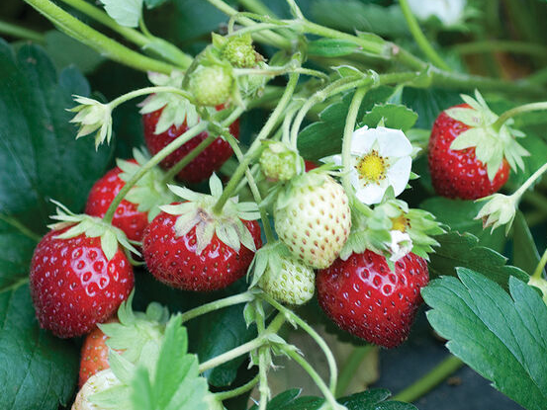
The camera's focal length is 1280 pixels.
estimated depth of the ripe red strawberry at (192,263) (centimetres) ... 24.9
